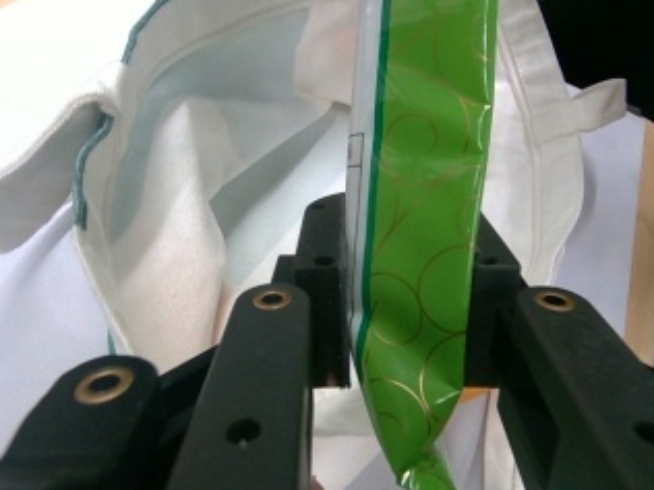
Operator: In terms of distance to the camera, which is greater: the spot at (x=247, y=385) or the spot at (x=38, y=309)?
Robot: spot at (x=38, y=309)
Operator: Camera distance of the spot at (x=253, y=187)? Give it in m. A rough figure will do.
Robot: 0.29
Operator: distance from camera to the packet? Give it in m. A rough figure will do.
Robot: 0.08
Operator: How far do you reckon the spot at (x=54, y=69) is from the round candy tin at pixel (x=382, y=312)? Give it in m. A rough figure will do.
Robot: not in the image
